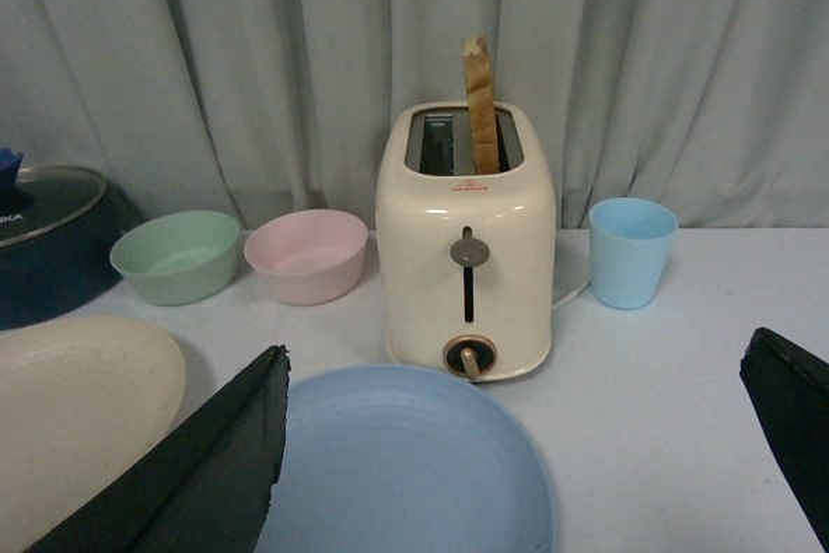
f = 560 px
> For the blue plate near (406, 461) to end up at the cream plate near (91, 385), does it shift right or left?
left
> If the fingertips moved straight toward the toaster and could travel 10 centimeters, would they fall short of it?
yep
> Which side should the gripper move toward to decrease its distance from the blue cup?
right
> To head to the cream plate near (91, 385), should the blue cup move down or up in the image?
down
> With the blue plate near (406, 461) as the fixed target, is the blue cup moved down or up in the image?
down
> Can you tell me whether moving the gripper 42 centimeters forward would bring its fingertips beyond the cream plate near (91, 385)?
yep
